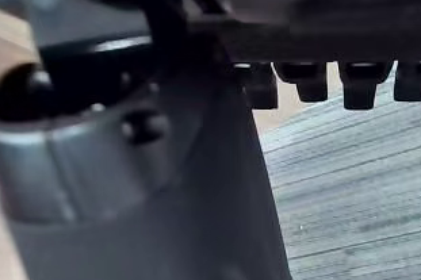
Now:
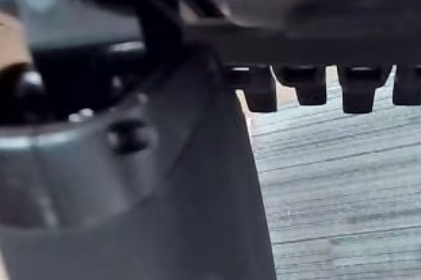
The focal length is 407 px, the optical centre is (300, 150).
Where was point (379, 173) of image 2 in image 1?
[387, 179]
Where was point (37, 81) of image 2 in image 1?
on the gripper
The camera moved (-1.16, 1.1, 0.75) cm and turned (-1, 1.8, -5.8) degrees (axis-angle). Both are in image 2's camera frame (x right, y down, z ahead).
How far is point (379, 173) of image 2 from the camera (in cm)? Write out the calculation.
In image 1: (387, 179)
Lens distortion: small
Without the rotation = (387, 179) rotated by (1, -1.8, 5.8) degrees = (371, 180)
Parallax in x = 371 − 379 = -8 px, too small to triangulate
Depth ≈ 59.8 cm
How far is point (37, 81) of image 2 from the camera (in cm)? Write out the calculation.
In image 1: it moves with the camera, so can't triangulate
Depth ≈ 5.2 cm
